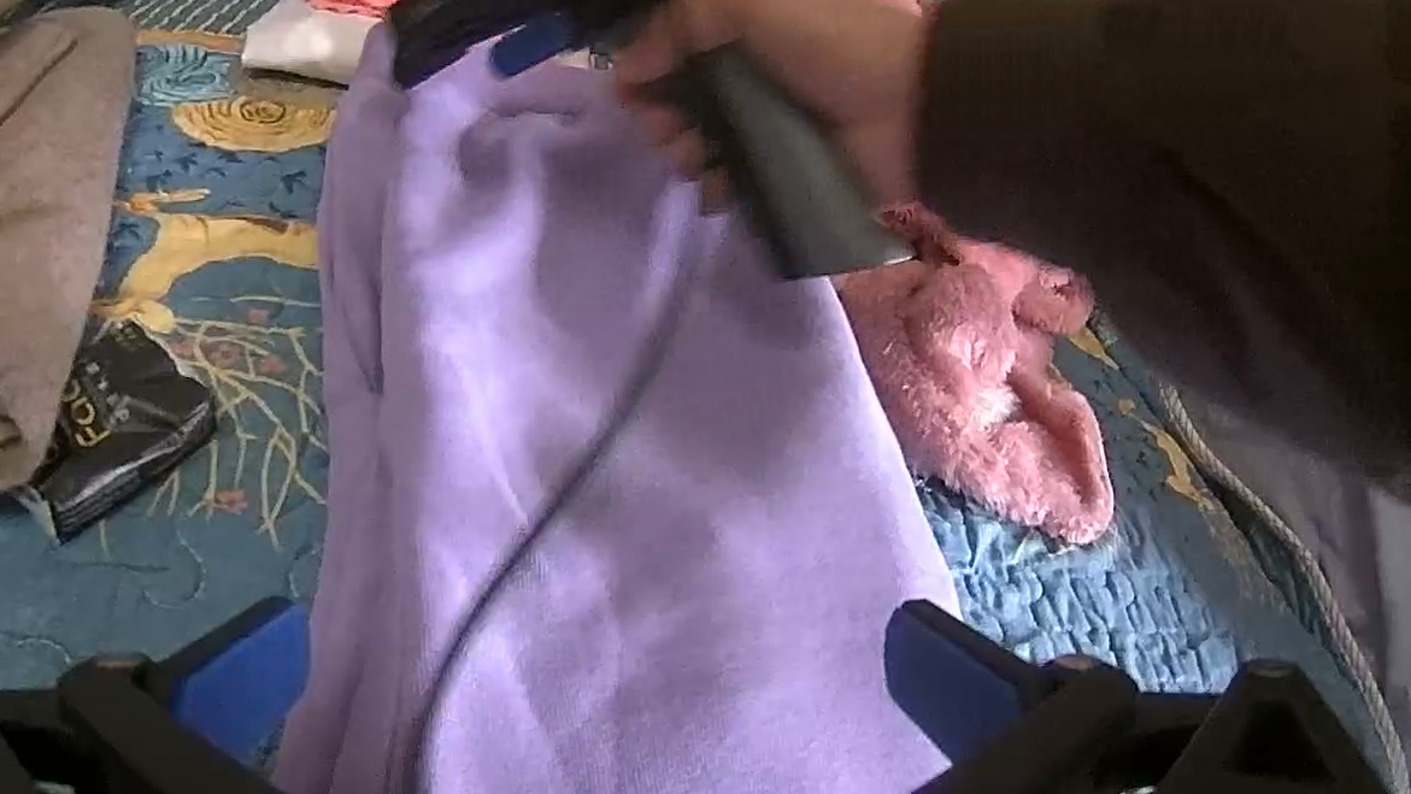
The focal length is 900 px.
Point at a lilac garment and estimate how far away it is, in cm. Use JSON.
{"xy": [676, 672], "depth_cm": 23.2}
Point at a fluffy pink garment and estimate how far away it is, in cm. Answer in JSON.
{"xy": [957, 330], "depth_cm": 40.0}
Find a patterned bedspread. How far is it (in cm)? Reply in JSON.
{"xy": [213, 242], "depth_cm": 34.2}
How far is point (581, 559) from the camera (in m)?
0.248
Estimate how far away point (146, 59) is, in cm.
44.8
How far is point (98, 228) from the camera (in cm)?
28.8
